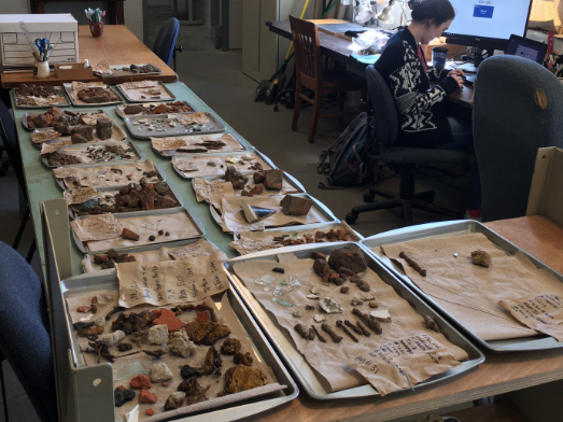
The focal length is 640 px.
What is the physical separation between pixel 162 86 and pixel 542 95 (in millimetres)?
1877

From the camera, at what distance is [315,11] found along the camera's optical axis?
5979 millimetres

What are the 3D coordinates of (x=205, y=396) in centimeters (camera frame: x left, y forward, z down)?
(13, 111, 32)

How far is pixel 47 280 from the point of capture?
123 centimetres

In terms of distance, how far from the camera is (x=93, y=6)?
7178mm

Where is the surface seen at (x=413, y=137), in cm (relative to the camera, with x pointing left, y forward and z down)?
(-70, 337, -39)

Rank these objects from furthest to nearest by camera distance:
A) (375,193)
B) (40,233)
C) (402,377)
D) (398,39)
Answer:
(375,193), (398,39), (40,233), (402,377)

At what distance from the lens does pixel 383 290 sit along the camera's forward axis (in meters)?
1.43

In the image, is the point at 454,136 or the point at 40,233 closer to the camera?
the point at 40,233

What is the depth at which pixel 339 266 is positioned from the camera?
1.48 metres

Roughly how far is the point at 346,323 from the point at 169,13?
32.3 ft

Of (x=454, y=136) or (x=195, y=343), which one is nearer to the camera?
(x=195, y=343)

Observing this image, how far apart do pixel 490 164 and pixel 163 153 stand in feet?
4.32

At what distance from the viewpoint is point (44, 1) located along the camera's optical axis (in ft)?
21.8

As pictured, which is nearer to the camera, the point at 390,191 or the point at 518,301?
the point at 518,301

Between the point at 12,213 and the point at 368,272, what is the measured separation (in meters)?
2.84

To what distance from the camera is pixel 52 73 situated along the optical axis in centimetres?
347

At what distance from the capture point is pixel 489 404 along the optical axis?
189 cm

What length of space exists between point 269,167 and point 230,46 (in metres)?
6.42

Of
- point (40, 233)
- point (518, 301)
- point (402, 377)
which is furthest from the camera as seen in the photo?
point (40, 233)

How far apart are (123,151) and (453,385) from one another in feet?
5.45

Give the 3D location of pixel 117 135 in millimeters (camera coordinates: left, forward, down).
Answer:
(672, 2587, -311)

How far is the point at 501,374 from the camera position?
1172 mm
